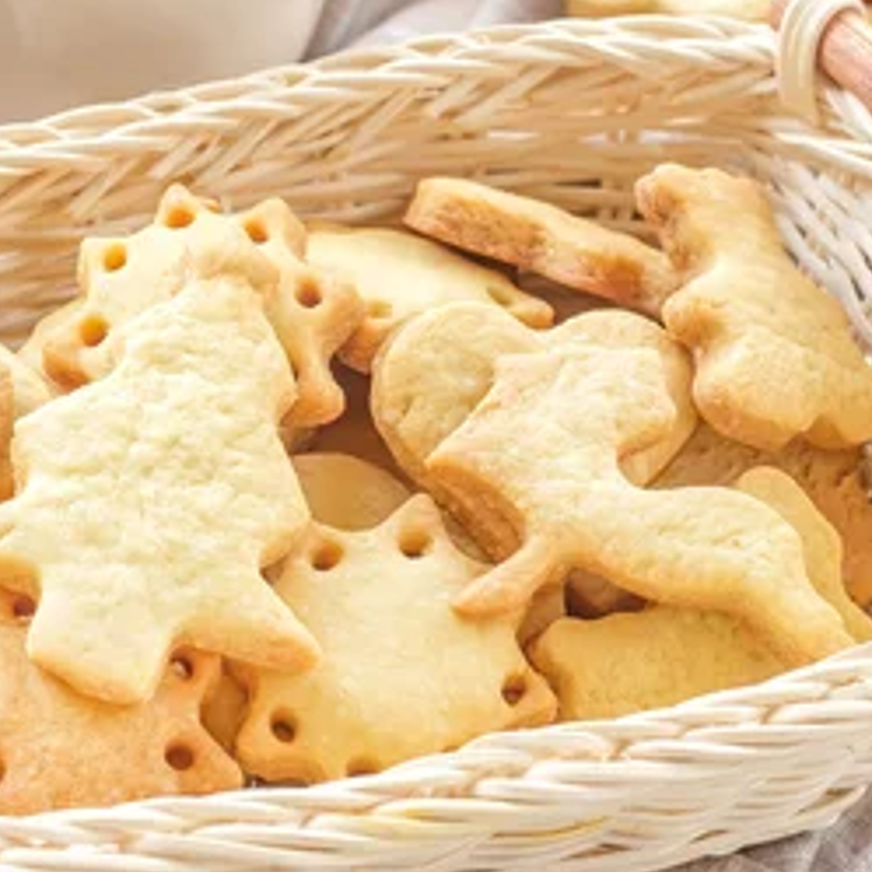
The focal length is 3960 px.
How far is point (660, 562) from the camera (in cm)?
68.7
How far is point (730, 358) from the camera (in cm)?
71.8
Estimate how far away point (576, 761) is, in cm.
65.2
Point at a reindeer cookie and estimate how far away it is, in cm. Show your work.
Location: (611, 520)
Endpoints: (467, 421), (849, 635)
Apparent span = sqrt((849 - 467)^2 + (635 - 421)^2) = 438 px
True span: about 7.6 cm
Distance from the camera = focal length * true span / apparent span = 3960 * 7.6 / 438 = 68.7 cm
